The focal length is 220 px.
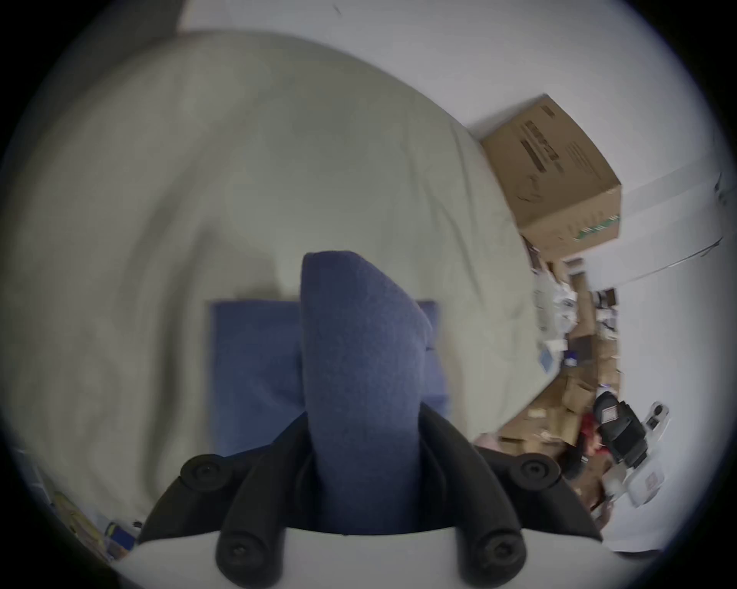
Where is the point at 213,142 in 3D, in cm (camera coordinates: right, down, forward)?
(-18.4, -18.1, 17.2)

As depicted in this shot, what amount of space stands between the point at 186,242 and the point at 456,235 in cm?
41.1

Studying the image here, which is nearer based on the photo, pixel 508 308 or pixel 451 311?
pixel 451 311

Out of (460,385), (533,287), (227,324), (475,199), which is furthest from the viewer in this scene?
(533,287)

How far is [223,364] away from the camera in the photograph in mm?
143

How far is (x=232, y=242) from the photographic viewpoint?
0.561 ft

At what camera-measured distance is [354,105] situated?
33.9cm

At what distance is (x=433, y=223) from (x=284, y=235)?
0.250 m

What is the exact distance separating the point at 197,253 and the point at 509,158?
1160mm

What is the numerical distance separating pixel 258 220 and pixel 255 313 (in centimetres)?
9.4

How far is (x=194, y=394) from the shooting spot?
0.405 feet

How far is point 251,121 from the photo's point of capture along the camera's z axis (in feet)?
0.674

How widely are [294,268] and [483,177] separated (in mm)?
769

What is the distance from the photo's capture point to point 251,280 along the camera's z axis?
174 millimetres

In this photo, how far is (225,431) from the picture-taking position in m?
0.128

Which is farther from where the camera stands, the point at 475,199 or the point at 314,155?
the point at 475,199

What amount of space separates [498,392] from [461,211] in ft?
1.283

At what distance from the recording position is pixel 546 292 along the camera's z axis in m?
0.652

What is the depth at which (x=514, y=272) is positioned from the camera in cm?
55.1

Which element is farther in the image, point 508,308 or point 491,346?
point 508,308

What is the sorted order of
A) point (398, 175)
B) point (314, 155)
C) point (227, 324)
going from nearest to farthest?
point (227, 324)
point (314, 155)
point (398, 175)

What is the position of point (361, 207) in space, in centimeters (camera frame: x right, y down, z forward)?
(-1.0, -11.3, 26.6)

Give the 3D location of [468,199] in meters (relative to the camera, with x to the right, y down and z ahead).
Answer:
(0.248, -0.238, 0.475)
